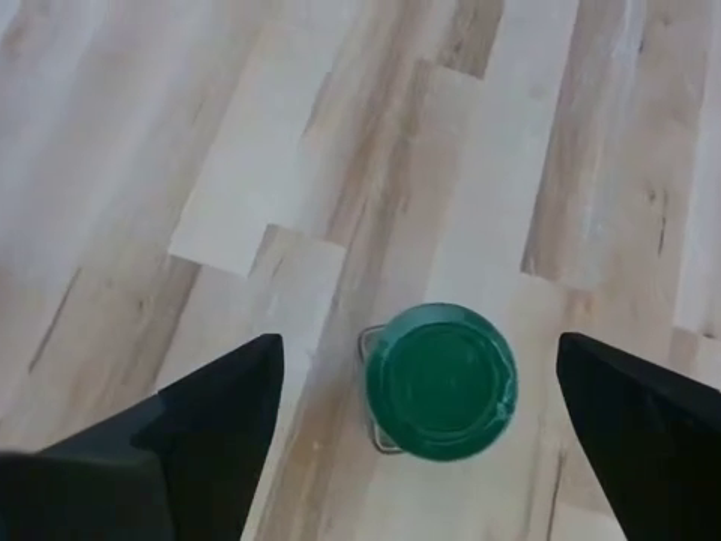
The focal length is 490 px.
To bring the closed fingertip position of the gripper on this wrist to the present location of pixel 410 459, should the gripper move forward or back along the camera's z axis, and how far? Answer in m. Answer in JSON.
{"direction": "forward", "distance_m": 0.123}

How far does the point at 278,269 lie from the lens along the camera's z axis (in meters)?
0.252

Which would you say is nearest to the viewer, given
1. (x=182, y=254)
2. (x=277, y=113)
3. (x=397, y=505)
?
(x=397, y=505)

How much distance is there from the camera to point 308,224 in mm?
259

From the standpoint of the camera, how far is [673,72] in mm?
295

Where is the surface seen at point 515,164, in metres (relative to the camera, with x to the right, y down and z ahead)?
(0.089, -0.060, 0.274)

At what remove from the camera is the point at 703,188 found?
27.6 centimetres

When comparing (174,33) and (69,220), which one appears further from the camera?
(174,33)

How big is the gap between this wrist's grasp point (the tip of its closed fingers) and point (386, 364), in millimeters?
25

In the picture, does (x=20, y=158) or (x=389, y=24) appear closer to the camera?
(x=20, y=158)

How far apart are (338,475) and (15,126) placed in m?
0.247

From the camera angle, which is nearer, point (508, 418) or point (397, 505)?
point (508, 418)

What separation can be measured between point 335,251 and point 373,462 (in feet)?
0.348

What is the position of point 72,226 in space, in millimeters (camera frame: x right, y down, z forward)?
(-146, -23, 253)

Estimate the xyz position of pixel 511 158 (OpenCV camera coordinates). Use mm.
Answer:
(86, -64, 274)

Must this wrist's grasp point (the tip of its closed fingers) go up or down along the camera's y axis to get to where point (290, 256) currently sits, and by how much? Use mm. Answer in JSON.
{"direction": "up", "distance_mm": 27}

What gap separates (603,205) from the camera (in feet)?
0.885

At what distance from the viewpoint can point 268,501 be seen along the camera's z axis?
0.737 feet

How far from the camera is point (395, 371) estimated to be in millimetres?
131

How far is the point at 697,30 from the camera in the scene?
0.304 metres

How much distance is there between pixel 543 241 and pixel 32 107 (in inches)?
11.25

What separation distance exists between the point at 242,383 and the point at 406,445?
0.063 m

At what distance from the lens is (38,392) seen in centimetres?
23.2

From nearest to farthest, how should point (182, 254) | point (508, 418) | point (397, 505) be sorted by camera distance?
1. point (508, 418)
2. point (397, 505)
3. point (182, 254)

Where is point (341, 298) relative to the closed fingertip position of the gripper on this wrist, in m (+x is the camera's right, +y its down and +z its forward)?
(-0.025, -0.006, 0.141)

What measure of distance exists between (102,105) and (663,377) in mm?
291

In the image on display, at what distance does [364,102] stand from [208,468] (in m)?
0.243
